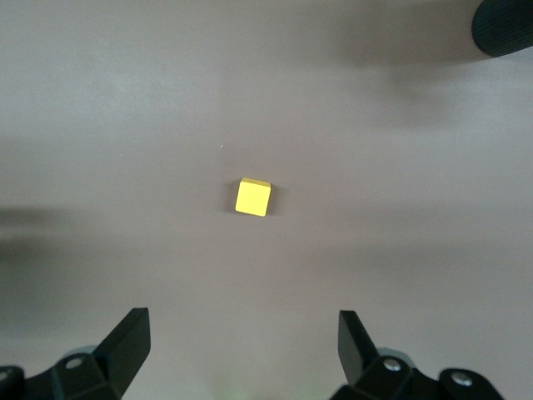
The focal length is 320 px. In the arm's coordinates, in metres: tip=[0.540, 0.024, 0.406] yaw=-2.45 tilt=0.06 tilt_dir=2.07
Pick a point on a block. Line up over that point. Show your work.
Block: pixel (254, 192)
Going straight down, the gripper lands at: (262, 199)
Offset right in the image ~ -0.012 m
Offset up in the image ~ 0.012 m
Image right, in the arm's axes = (cos(yaw), sin(yaw)) = (cos(-2.45), sin(-2.45)) = (-0.770, -0.638)
Image up, in the arm's axes = (-sin(yaw), cos(yaw)) = (0.638, -0.770)
Move = offset right * image right + offset up * image up = -0.012 * (-0.770, -0.638) + 0.012 * (0.638, -0.770) = (0.017, -0.002) m
New position = tip + move = (0.540, 0.024) + (0.017, -0.002) = (0.557, 0.022) m
Length of the move = sqrt(0.017**2 + (-0.002)**2) = 0.017 m
Lined up already (within 0.02 m)? 0.017 < 0.02, so yes
